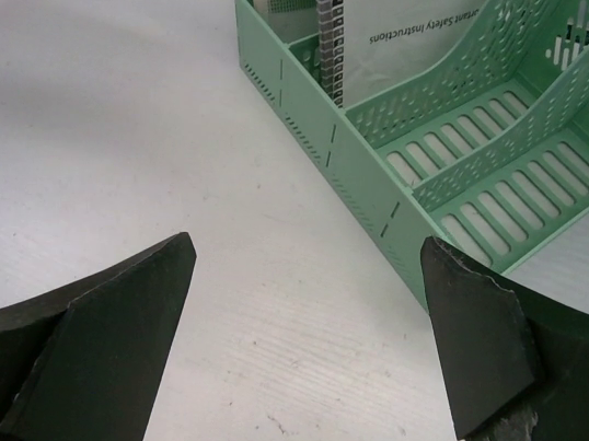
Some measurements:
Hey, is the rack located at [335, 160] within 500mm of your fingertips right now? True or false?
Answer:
True
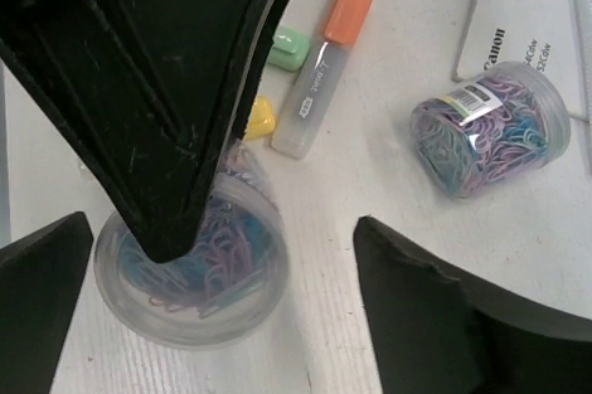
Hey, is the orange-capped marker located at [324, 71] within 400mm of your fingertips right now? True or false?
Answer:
True
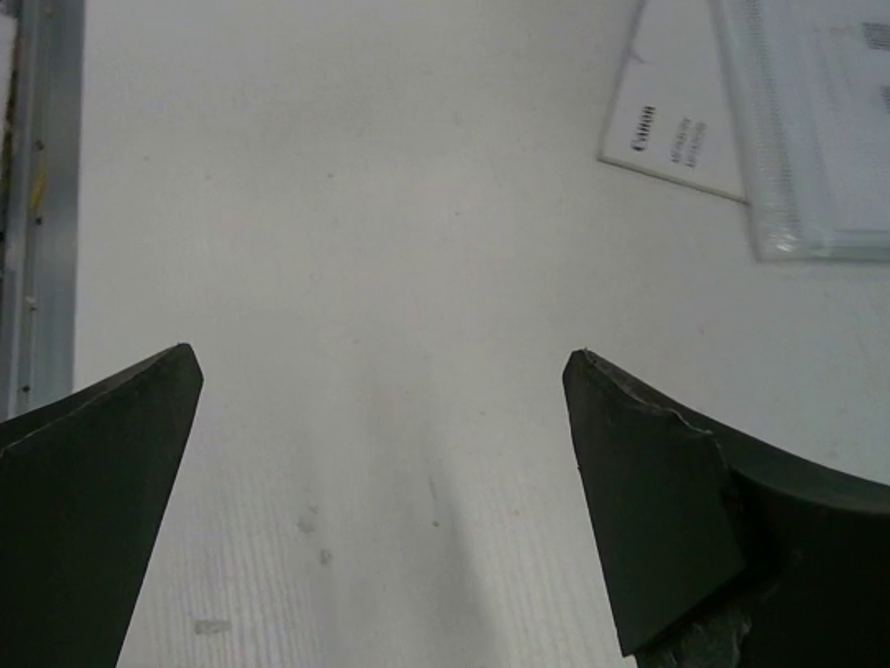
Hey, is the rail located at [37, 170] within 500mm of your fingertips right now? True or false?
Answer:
True
